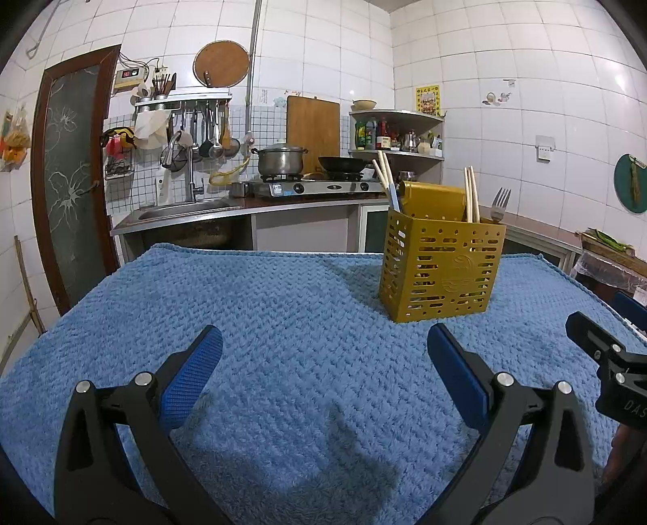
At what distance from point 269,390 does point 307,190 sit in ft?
3.64

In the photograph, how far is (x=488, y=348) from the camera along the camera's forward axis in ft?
0.77

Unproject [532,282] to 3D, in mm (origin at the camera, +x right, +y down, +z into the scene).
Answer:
(450, 53, 394)

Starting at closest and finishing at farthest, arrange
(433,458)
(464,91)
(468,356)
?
1. (468,356)
2. (433,458)
3. (464,91)

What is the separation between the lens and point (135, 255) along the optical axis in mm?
838

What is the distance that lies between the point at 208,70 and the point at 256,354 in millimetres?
1660

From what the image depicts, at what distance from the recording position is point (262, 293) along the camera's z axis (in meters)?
0.35

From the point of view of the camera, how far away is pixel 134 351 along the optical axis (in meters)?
0.20

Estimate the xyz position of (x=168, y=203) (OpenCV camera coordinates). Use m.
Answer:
(-0.893, -0.313, 1.219)

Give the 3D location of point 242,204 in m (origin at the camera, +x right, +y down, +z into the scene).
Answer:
(-0.379, -0.250, 1.116)

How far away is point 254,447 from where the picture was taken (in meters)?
0.14

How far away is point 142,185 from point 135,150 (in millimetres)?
223

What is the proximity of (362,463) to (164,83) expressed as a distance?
1682 mm

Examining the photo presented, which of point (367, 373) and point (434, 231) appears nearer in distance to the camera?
point (367, 373)

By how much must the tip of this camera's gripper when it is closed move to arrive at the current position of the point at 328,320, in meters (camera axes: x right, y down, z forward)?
(0.006, 0.041, 0.165)

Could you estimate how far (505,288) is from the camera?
37.2 centimetres

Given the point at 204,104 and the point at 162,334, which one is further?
the point at 204,104

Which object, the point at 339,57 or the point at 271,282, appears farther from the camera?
the point at 339,57

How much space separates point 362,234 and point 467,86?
1.45 m

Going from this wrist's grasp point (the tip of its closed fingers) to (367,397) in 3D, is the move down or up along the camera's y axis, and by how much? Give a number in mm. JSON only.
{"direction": "down", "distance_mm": 85}

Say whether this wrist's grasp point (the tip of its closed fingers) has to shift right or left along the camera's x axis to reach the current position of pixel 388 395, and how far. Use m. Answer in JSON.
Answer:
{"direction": "right", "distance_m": 0.057}

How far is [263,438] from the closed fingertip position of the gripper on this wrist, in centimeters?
10.9

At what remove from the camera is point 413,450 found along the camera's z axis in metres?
0.13

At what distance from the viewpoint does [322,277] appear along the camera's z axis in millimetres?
410

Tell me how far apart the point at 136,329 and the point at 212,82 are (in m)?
1.55

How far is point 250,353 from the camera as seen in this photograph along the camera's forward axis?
0.764ft

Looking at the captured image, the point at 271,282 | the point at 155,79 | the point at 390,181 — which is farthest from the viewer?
the point at 155,79
